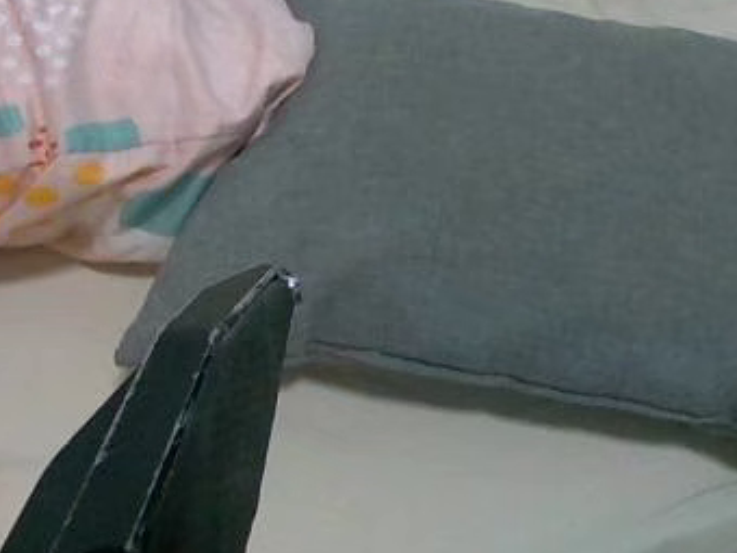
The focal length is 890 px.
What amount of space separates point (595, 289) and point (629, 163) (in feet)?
0.231

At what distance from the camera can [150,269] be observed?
0.521 m

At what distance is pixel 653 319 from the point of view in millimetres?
411

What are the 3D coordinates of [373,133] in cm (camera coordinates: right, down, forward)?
(0.2, -7.2, 44.4)

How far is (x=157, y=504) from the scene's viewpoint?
74 millimetres

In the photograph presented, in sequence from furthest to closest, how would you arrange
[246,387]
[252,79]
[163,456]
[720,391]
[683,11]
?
[683,11] → [252,79] → [720,391] → [246,387] → [163,456]

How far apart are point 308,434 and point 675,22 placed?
45.4cm

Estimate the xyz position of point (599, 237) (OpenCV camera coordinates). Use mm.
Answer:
(110, -18, 418)

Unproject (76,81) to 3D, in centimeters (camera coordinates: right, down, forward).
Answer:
(-13.9, -9.4, 43.9)

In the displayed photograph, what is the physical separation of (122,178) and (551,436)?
25.5 centimetres

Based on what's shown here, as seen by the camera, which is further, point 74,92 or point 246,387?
point 74,92

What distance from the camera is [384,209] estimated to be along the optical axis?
0.425 m

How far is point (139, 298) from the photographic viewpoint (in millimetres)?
511

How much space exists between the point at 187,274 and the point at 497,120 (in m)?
0.168

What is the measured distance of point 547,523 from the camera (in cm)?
45.3

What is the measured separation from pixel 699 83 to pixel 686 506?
8.92 inches

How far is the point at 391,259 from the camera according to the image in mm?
419

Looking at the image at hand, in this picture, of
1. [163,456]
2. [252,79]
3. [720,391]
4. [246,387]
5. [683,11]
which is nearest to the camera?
[163,456]

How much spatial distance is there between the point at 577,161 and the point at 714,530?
0.208 metres

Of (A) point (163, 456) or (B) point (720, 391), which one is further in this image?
(B) point (720, 391)

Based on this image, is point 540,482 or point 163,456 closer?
point 163,456

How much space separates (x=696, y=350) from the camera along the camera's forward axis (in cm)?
41.0

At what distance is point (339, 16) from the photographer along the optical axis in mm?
507
